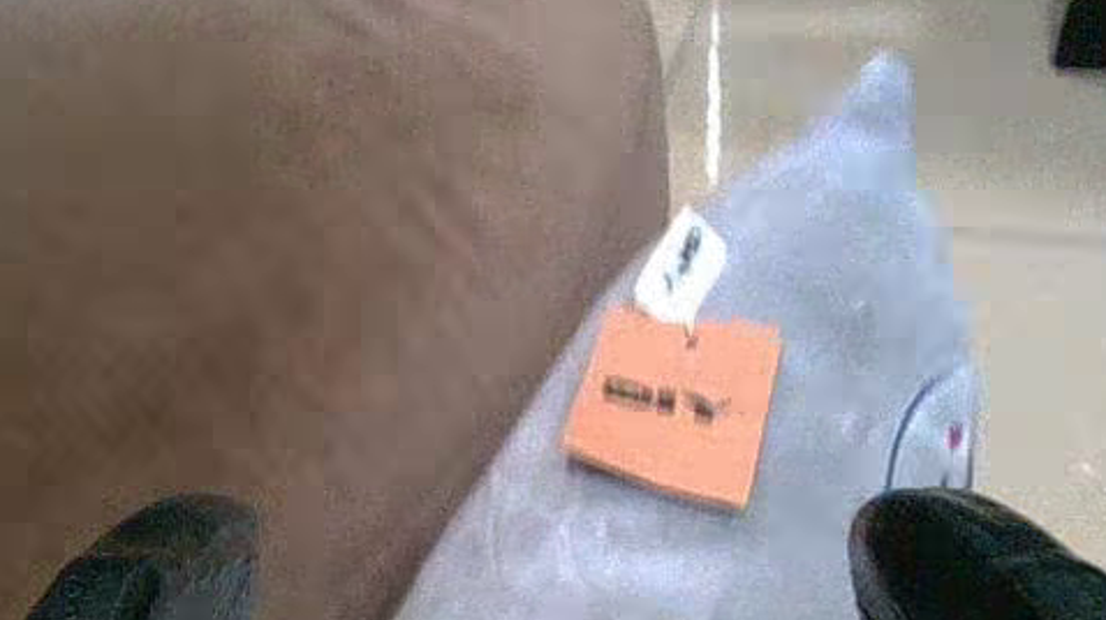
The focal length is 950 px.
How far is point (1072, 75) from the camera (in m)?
0.858
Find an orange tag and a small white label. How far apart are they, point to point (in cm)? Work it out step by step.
Orange tag: at (669, 412), depth ~ 20.4 cm
Small white label: at (686, 264), depth ~ 22.5 cm
Difference across the image ~ 3.7 cm
Depth difference = 22.5 - 20.4 = 2.1 cm
Total distance = sqrt(difference across the image**2 + depth difference**2) = sqrt(3.7**2 + 2.1**2) = 4.3 cm
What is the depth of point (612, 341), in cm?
21.9
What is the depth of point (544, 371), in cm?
24.6
